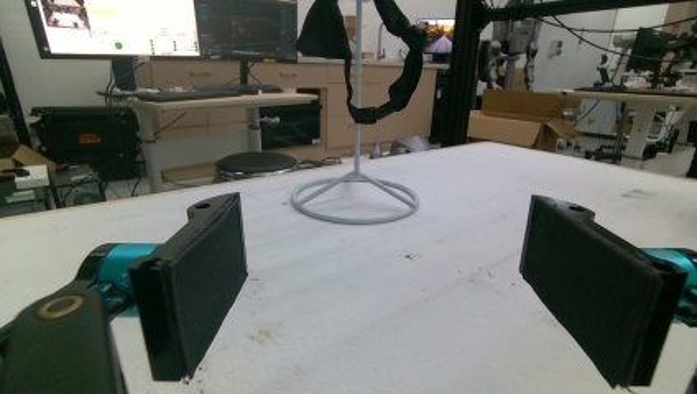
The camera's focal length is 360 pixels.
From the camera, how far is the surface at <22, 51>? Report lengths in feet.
about 7.3 feet
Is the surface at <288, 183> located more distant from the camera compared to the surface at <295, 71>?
no
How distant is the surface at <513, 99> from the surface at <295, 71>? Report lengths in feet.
about 4.9 feet
